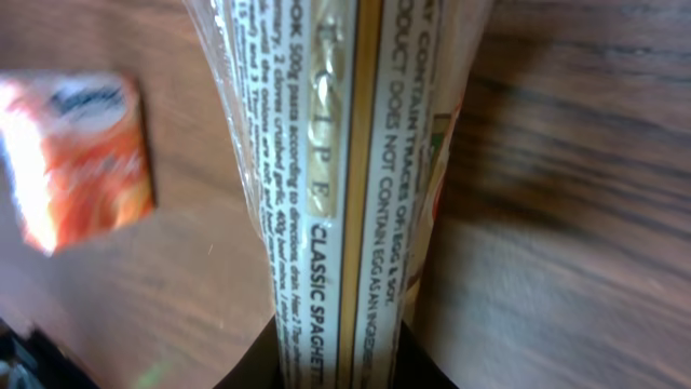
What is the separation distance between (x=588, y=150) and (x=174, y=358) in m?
0.269

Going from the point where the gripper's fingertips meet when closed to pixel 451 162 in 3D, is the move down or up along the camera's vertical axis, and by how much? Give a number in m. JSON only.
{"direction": "up", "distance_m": 0.044}

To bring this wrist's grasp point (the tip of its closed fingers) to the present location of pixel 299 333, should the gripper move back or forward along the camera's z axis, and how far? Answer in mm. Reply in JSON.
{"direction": "back", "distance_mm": 31}

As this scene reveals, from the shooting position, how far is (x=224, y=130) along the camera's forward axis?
0.500ft

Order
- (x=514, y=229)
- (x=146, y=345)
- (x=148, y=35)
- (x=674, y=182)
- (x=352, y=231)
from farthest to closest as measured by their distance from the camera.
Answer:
(x=146, y=345)
(x=148, y=35)
(x=514, y=229)
(x=674, y=182)
(x=352, y=231)

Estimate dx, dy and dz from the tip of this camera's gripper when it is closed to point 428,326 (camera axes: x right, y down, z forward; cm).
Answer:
(3.2, 1.5, 3.7)

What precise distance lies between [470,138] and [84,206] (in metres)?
0.170

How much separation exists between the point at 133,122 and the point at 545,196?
179 mm

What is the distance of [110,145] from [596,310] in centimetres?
20.3

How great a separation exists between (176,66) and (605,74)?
158 mm

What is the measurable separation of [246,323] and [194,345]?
0.063 metres

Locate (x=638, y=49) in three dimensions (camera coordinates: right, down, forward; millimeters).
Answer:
(68, -33, 80)

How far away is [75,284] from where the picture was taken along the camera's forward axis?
291 mm

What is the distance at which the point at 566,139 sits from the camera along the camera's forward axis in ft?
0.301

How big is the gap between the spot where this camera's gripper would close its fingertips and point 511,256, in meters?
0.056

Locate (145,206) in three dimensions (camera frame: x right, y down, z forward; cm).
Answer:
(-10.8, 0.8, 19.0)

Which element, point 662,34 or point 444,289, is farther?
point 444,289

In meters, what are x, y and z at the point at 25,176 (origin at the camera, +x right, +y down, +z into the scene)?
(-0.132, -0.007, 0.144)

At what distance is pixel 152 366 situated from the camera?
266 mm

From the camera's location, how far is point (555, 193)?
0.318 ft

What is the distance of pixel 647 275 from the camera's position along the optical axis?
0.092 m

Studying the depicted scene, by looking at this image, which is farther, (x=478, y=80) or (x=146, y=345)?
(x=146, y=345)

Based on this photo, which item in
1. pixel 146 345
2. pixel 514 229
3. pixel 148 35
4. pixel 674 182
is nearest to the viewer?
pixel 674 182

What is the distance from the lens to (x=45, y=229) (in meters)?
0.153

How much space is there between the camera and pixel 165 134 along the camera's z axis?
17.3 centimetres

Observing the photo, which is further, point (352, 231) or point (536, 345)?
point (536, 345)

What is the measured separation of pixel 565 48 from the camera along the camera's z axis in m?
0.086
